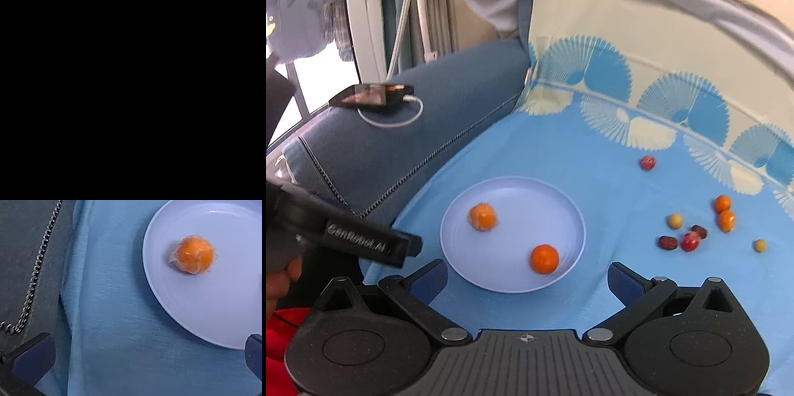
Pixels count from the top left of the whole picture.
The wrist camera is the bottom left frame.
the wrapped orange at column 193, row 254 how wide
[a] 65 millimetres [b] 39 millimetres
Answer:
b
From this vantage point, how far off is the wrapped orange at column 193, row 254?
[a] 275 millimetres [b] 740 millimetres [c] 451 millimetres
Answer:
a
